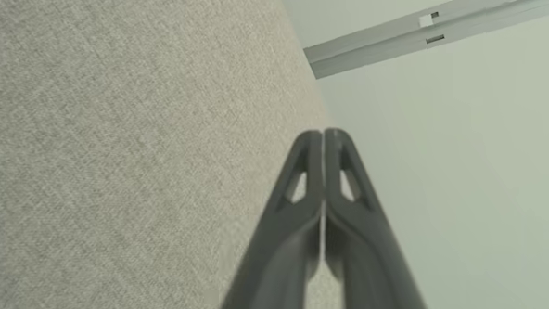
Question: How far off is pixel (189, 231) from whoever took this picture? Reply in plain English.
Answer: From where the picture was taken, pixel (189, 231) is about 9.2 in away.

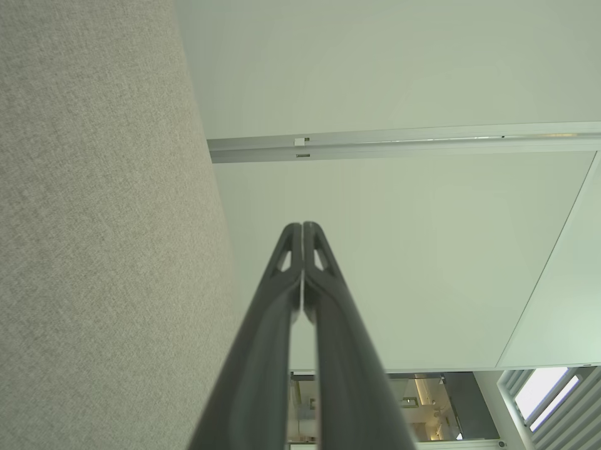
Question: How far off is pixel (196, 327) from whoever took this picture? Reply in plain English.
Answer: From where the picture was taken, pixel (196, 327) is about 13.8 in away.

